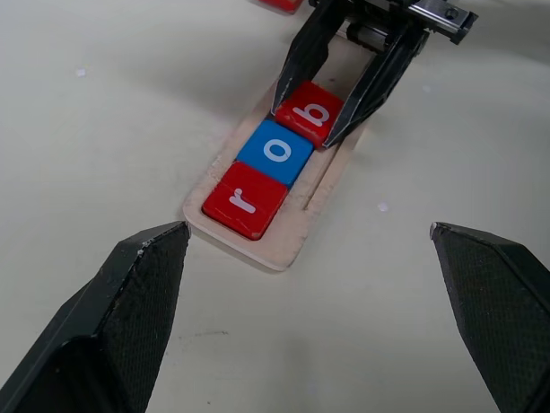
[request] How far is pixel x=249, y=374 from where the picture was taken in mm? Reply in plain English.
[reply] The estimated depth of pixel x=249, y=374 from the camera is 144 millimetres.
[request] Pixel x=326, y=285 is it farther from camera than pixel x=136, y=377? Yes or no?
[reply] Yes
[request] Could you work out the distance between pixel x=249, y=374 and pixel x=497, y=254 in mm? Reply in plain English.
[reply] Between pixel x=249, y=374 and pixel x=497, y=254, the distance is 108 millimetres.
